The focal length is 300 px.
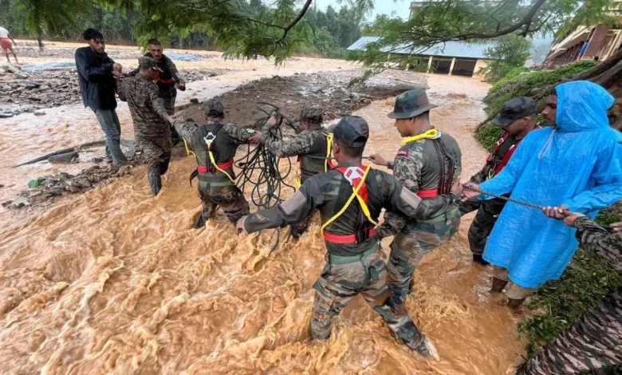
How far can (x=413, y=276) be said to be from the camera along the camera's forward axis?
3.38 metres

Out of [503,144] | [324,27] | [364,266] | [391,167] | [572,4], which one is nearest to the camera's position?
[364,266]

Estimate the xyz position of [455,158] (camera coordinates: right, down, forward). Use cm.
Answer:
(112, -23, 236)

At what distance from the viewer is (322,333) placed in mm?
2566

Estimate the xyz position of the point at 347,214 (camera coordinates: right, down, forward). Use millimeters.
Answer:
(239, 176, 2006)

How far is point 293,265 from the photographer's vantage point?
3.76 m

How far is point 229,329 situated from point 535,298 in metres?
3.01

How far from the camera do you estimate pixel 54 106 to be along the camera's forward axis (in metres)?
9.52

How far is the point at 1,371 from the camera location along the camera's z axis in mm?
2391

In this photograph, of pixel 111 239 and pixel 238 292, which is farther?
pixel 111 239

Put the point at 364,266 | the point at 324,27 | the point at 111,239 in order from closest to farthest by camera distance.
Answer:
1. the point at 364,266
2. the point at 111,239
3. the point at 324,27

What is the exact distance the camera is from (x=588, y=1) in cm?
638

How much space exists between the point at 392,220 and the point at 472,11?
8.05 m

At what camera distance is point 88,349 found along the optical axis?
259 centimetres

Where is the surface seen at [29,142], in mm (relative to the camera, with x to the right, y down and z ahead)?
(-6434, -1028, 6941)

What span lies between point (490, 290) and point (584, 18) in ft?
24.6

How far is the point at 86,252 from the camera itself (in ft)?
12.2

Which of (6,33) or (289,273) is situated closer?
(289,273)

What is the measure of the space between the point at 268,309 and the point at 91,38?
4634 mm

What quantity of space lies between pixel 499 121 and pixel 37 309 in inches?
192

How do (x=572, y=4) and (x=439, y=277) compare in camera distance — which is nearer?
(x=439, y=277)

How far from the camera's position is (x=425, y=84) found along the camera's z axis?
802 inches

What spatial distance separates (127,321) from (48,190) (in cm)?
339
